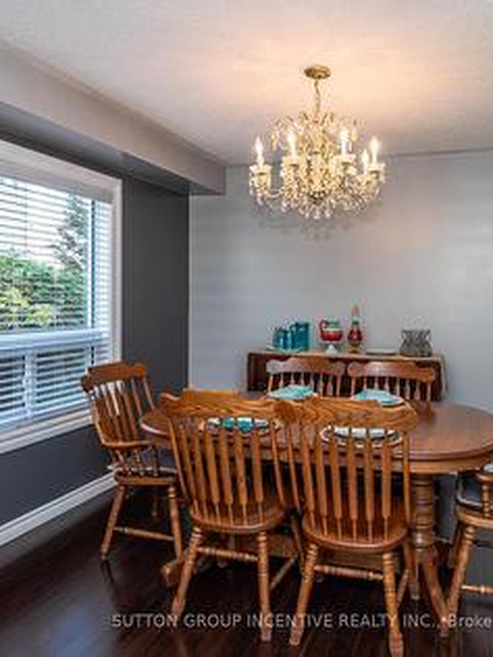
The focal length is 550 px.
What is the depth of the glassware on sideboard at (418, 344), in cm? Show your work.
Edges: (399, 347), (432, 347)
Real size ≈ 23.6 cm
Size in the image = 432 - 399 = 33 px
Distance = focal length * real size / size in the image = 550 * 23.6 / 33 = 393.3 cm
